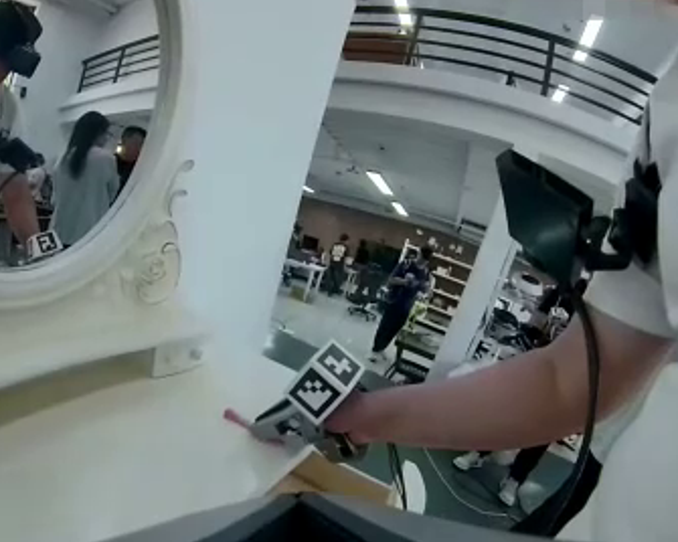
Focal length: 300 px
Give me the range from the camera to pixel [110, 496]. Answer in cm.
~22.6 cm
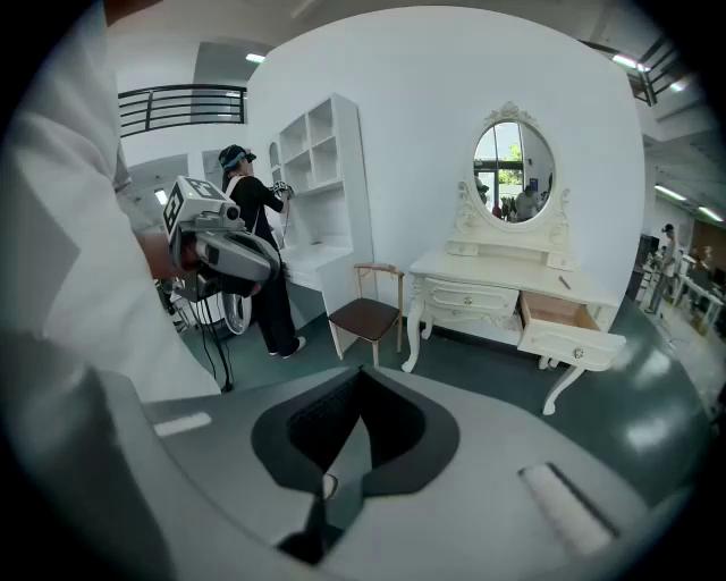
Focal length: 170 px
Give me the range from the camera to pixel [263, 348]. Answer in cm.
~149.4 cm
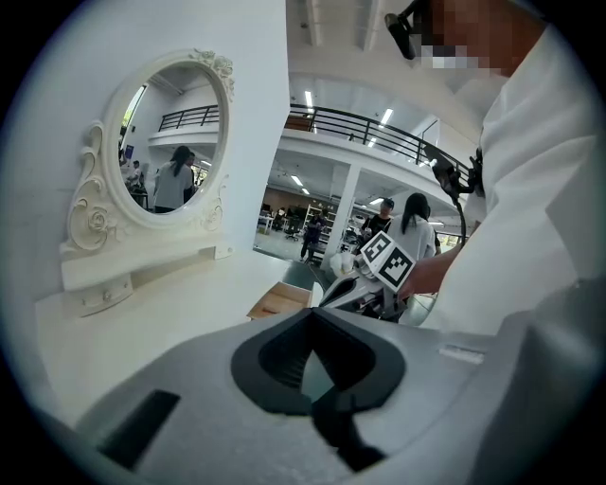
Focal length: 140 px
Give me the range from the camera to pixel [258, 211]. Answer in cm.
~125.6 cm
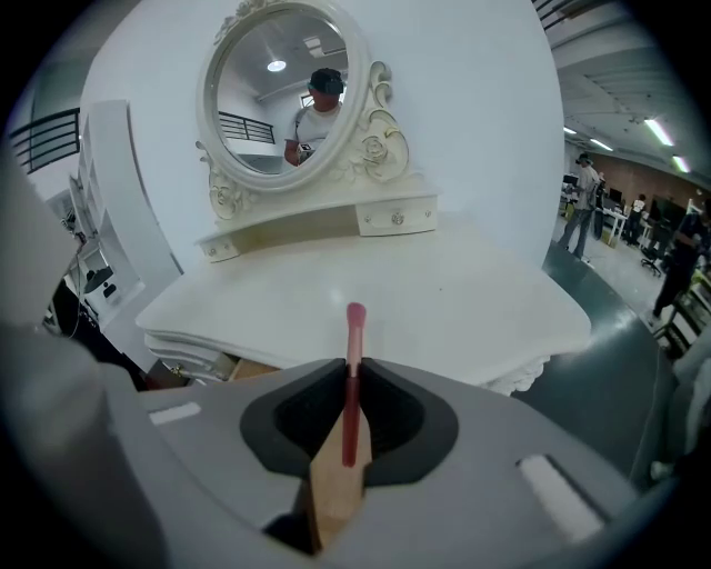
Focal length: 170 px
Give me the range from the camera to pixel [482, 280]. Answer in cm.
~19.4 cm
